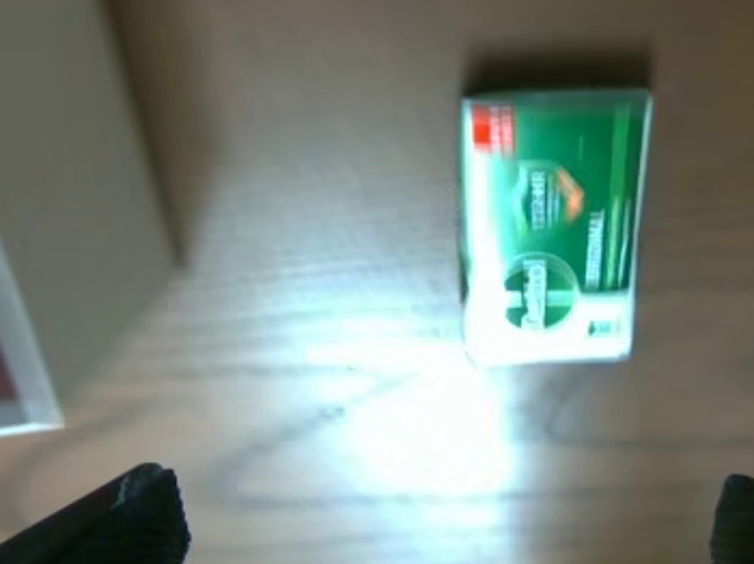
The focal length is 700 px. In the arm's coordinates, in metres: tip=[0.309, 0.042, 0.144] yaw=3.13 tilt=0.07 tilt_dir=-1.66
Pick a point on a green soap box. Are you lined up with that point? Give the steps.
Green soap box: pixel (556, 145)
Where the gripper would land: (437, 215)
Error right in the picture ~ 0.035 m
Error up in the picture ~ 0.029 m
Picture right, in the arm's axes = (cos(yaw), sin(yaw)) = (cos(3.13), sin(3.13)) = (-1.000, 0.012)
Picture up, in the arm's axes = (-sin(yaw), cos(yaw)) = (-0.012, -1.000)
Move = error right * picture right + error up * picture up = 0.035 * (-1.000, 0.012) + 0.029 * (-0.012, -1.000) = (-0.035, -0.029) m
Target = tip + move = (0.309, 0.042) + (-0.035, -0.029) = (0.274, 0.013) m
Length of the move = sqrt((-0.035)**2 + (-0.029)**2) = 0.045 m
Lined up (within 0.02 m)? 0.045 >= 0.02, so no
